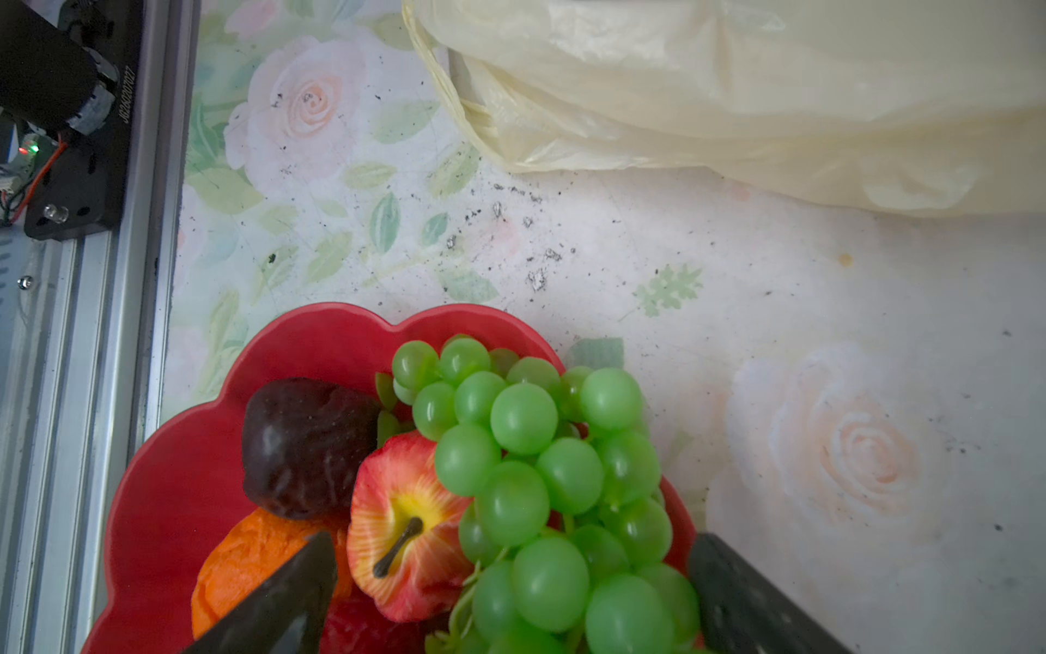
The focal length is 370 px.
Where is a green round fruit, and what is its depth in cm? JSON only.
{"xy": [466, 450], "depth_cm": 10.1}
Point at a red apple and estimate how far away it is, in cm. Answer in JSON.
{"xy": [408, 564], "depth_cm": 12.2}
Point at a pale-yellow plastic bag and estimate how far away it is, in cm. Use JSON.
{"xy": [877, 105], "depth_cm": 11.0}
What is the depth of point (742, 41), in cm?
12.2
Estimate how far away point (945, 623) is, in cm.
15.0
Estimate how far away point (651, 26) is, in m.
0.117
